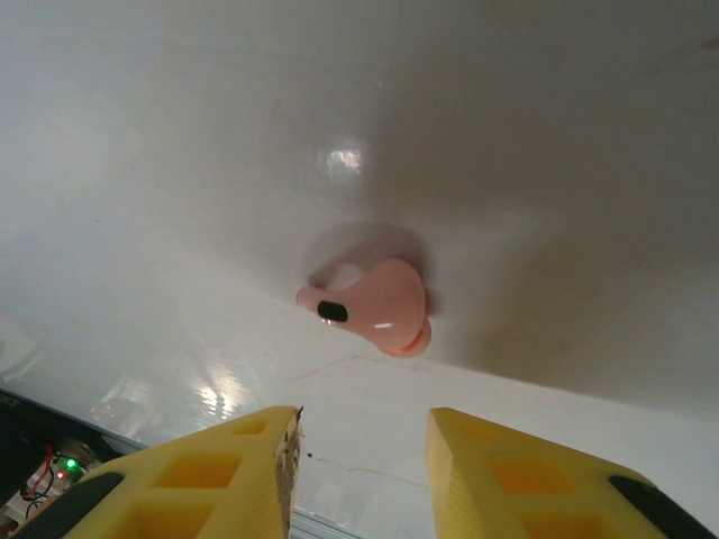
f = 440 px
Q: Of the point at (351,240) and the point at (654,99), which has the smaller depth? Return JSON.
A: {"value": "point at (654,99)"}
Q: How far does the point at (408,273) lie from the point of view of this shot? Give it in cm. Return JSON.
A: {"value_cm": 8.4}
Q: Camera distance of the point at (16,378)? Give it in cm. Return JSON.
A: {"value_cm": 29.0}
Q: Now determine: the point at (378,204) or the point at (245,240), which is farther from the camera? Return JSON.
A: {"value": "point at (245,240)"}
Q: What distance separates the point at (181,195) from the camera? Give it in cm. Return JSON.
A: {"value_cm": 10.0}
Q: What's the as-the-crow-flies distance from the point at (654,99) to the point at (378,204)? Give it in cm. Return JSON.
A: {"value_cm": 4.3}
